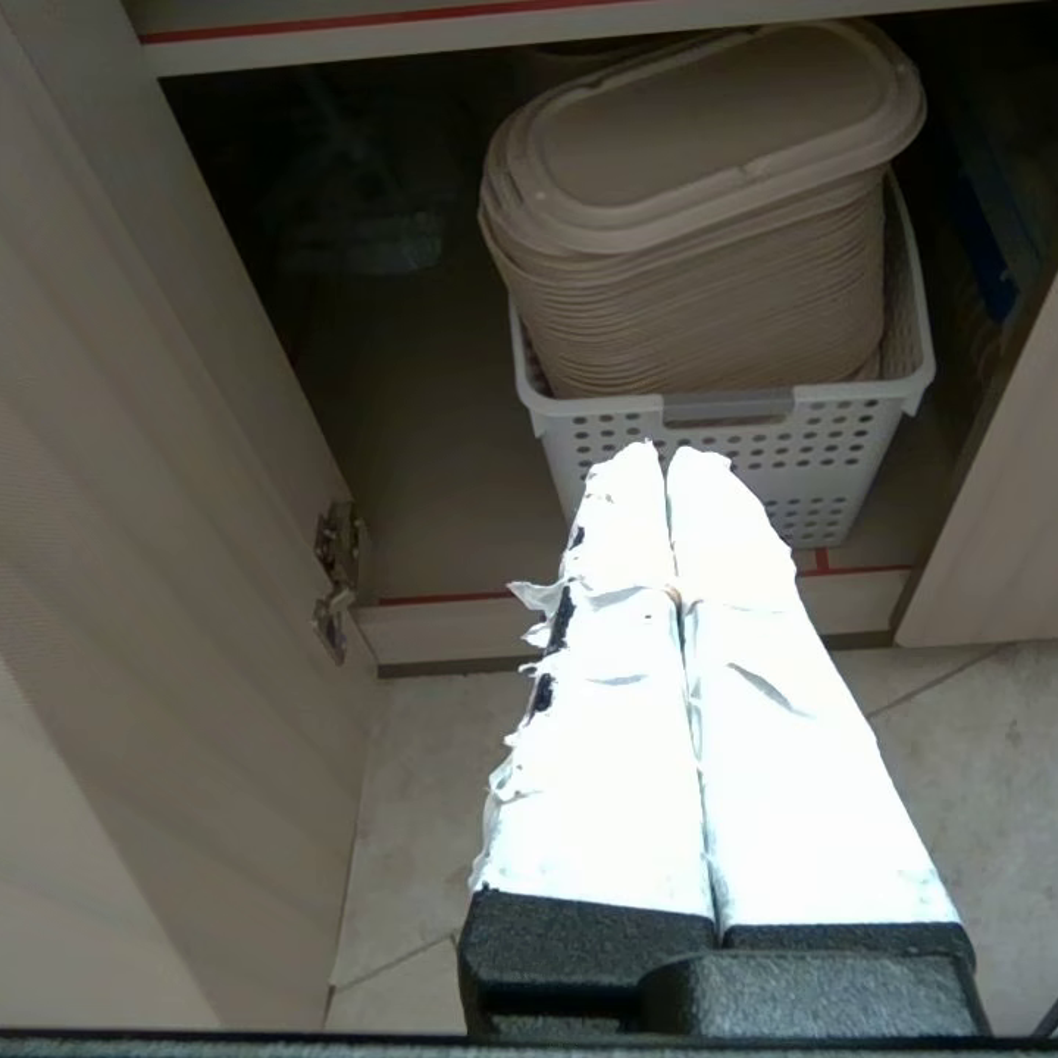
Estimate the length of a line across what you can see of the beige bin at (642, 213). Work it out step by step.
Physical size ≈ 22.8 cm
Endpoints: (481, 222), (881, 200)
Size in the image = √((881 − 481)² + (222 − 200)²) = 401 px
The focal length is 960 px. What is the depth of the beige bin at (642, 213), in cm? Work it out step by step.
Depth = focal length × physical size / size in the image = 960 × 22.8 / 401 = 54.6 cm
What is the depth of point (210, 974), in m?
0.47
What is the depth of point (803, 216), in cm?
52.7
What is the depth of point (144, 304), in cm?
42.1
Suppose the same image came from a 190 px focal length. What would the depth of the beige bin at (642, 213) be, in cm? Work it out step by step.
Depth = focal length × physical size / size in the image = 190 × 22.8 / 401 = 10.8 cm
